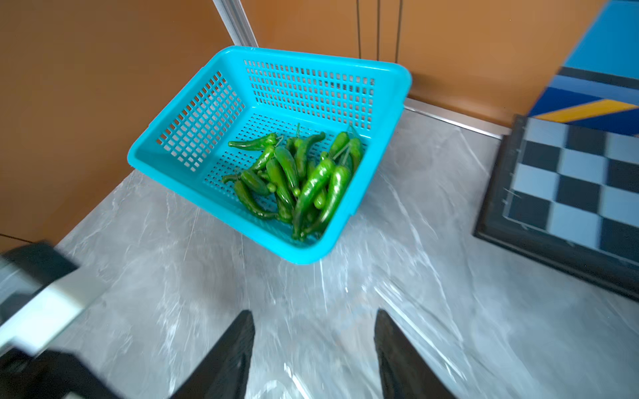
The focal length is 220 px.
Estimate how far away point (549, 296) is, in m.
0.233
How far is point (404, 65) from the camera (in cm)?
38.7
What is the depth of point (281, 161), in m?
0.312
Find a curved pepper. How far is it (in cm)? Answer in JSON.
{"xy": [256, 144], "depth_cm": 40.4}
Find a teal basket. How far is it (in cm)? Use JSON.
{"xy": [256, 92], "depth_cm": 45.2}
